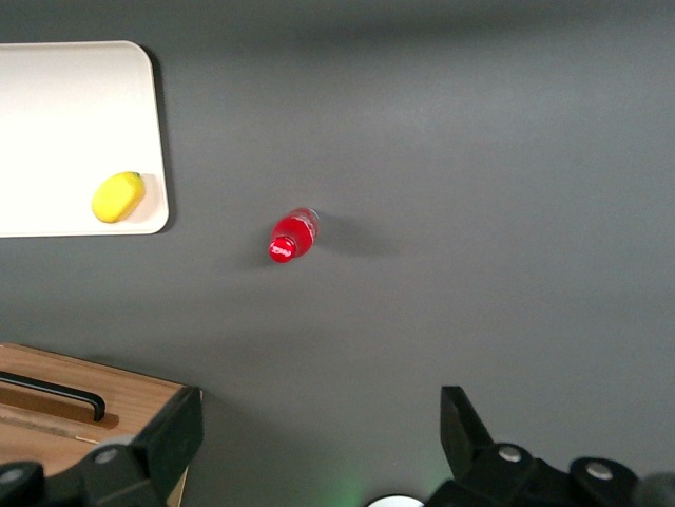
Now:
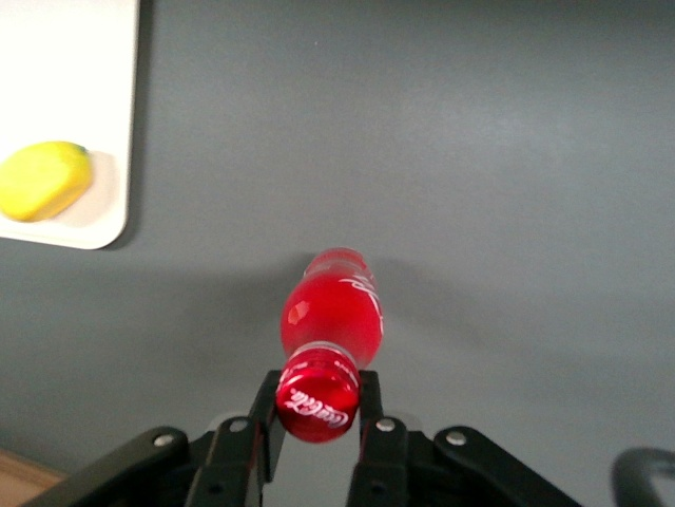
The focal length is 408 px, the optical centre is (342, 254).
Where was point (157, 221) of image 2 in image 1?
[187, 210]
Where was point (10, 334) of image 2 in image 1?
[111, 294]
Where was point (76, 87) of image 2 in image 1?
[125, 137]
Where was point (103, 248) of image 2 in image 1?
[158, 232]
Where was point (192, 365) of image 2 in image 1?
[224, 296]
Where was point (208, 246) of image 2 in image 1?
[220, 220]
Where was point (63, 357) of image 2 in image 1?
[145, 304]
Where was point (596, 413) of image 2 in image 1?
[479, 285]
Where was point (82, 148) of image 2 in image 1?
[137, 173]
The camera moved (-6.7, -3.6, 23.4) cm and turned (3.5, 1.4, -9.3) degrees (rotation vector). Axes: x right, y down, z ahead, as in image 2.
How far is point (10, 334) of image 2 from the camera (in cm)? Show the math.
Same point in image 1: (111, 294)
Lens distortion: small
Without the rotation = (111, 294) rotated by (-3.5, -1.4, 9.3) degrees = (91, 280)
Shift in x = 91 - 10 = 81 px
Pixels from centre = 91 - 342 = -251 px
Depth = (focal length * move right - pixels from centre * move ahead) / shift = (408 * (-6.7) - (-251) * 23.4) / 81 = (-2733.6 - (-5873.4)) / 81 = 3139.8 / 81 = 38.8 cm
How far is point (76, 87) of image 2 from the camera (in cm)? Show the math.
Same point in image 1: (125, 137)
Lens distortion: small
Without the rotation = (125, 137) rotated by (-3.5, -1.4, 9.3) degrees = (136, 128)
Shift in x = 136 - 76 = 60 px
Pixels from centre = 136 - 342 = -206 px
Depth = (focal length * move right - pixels from centre * move ahead) / shift = (408 * (-6.7) - (-206) * 23.4) / 60 = (-2733.6 - (-4820.4)) / 60 = 2086.8 / 60 = 34.8 cm
